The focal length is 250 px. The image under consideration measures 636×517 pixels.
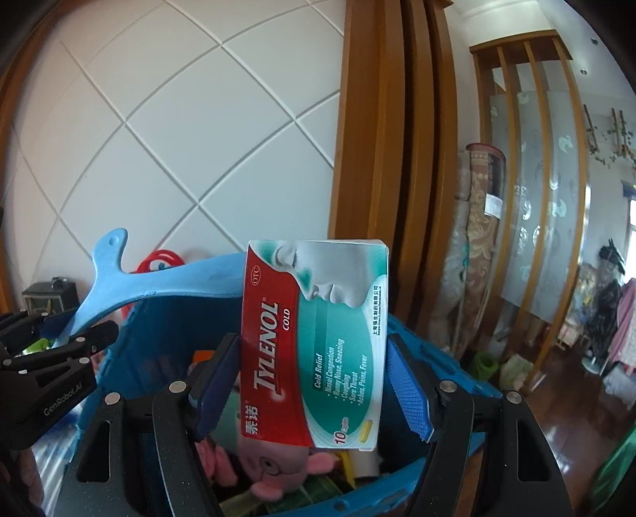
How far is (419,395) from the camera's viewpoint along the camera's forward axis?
69mm

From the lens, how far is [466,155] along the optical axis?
83.7 cm

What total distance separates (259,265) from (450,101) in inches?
40.71

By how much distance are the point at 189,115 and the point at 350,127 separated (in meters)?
0.509

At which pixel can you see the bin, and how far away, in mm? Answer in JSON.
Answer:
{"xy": [437, 358], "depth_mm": 261}

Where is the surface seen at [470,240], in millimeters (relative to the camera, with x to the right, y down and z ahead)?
(686, -139, 905)

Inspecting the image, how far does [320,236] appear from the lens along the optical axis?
0.852 metres

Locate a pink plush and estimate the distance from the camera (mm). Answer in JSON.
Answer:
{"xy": [270, 465], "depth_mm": 185}

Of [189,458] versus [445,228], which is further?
[445,228]

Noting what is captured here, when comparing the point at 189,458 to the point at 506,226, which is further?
the point at 506,226

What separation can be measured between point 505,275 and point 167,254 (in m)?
1.490

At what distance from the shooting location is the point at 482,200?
33.22 inches

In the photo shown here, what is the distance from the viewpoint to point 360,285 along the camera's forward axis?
10.9 cm

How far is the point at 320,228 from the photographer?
842mm

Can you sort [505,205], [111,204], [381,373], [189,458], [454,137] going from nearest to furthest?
1. [189,458]
2. [381,373]
3. [111,204]
4. [454,137]
5. [505,205]

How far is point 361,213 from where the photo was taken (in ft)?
2.470

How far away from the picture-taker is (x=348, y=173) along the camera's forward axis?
697 mm

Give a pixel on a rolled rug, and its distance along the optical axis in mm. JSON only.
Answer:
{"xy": [480, 246], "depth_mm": 890}

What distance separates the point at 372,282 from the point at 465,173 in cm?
105.5

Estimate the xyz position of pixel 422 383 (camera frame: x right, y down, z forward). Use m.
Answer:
(0.037, 0.038, 0.072)
